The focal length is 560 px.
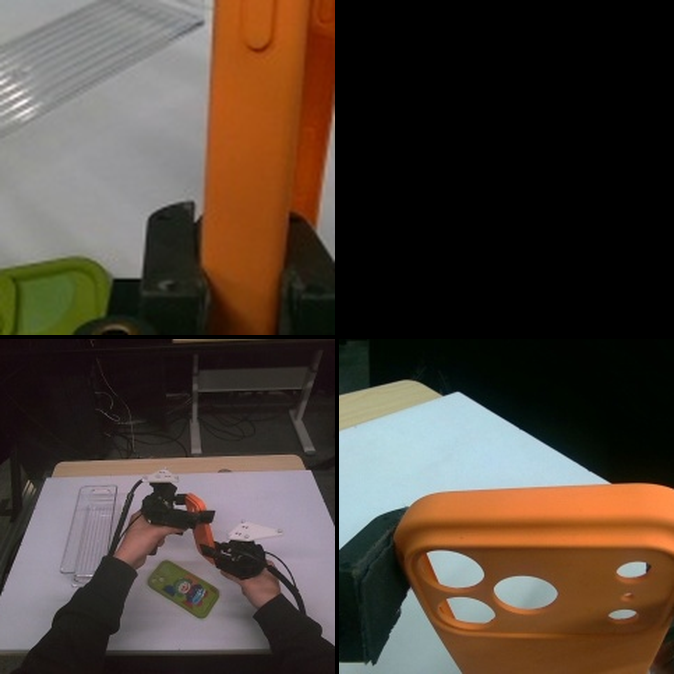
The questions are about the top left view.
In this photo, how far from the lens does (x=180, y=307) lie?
0.235 ft

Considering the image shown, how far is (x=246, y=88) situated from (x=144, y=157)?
21.1 cm

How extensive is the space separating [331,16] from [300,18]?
0.051 metres

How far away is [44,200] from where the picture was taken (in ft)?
0.866

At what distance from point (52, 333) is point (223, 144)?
141 millimetres

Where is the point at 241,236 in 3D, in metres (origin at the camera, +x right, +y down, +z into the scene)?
(0.010, 0.010, 0.076)

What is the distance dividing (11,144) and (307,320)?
256mm

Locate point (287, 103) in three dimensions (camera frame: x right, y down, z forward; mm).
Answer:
(15, -8, 71)

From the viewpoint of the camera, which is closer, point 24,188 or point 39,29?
point 24,188

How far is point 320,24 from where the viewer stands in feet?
0.382

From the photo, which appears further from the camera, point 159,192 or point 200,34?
point 200,34

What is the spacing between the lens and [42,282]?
0.692ft

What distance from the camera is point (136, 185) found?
265 mm

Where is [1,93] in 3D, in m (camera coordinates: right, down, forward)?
(-0.102, -0.045, 0.347)

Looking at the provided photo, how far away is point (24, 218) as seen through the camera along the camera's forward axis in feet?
0.837

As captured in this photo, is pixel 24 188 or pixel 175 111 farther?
pixel 175 111

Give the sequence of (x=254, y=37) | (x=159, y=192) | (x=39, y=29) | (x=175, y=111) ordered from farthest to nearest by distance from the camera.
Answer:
(x=39, y=29)
(x=175, y=111)
(x=159, y=192)
(x=254, y=37)

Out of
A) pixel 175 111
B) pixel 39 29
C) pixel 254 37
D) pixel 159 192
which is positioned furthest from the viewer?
pixel 39 29

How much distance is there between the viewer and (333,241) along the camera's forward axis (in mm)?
225

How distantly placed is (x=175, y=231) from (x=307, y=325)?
2.8cm

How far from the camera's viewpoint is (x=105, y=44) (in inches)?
14.93

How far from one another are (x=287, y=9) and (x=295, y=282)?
3.5 centimetres

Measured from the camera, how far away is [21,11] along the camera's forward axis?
34.3 centimetres
